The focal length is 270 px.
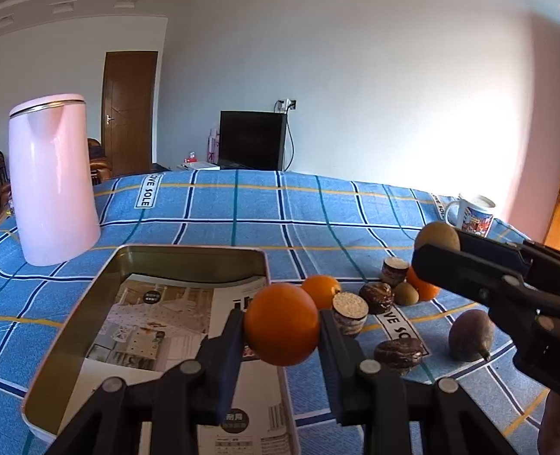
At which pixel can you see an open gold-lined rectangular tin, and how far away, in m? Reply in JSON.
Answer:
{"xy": [72, 326], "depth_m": 0.133}

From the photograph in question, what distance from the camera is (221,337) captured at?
0.093m

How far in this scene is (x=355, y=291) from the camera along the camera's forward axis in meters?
0.280

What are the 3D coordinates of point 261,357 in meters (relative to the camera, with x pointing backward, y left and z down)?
(-0.101, 0.008, 0.055)

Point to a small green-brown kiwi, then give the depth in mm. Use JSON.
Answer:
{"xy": [407, 294], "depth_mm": 255}

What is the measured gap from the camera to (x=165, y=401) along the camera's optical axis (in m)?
0.057

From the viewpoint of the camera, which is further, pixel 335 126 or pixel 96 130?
pixel 96 130

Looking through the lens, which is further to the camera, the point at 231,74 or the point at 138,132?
the point at 138,132

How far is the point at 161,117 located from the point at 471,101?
13.130 feet

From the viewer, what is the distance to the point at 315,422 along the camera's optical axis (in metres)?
0.136

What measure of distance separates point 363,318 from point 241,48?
2.507 metres

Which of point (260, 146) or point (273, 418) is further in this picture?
point (260, 146)

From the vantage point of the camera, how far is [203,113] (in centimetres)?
264.7

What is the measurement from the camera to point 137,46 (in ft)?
9.807

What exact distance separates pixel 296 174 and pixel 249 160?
4.867 ft

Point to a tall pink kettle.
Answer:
(52,179)

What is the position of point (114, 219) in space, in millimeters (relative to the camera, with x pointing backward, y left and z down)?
(-376, 274, -19)

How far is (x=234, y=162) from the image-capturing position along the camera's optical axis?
6.761 ft

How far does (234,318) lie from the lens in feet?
0.345

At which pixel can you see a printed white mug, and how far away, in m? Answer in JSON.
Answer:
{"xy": [474, 214], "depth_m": 0.435}

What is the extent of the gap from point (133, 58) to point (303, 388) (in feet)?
15.290

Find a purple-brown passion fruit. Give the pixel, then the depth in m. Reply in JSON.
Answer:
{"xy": [470, 335], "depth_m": 0.170}
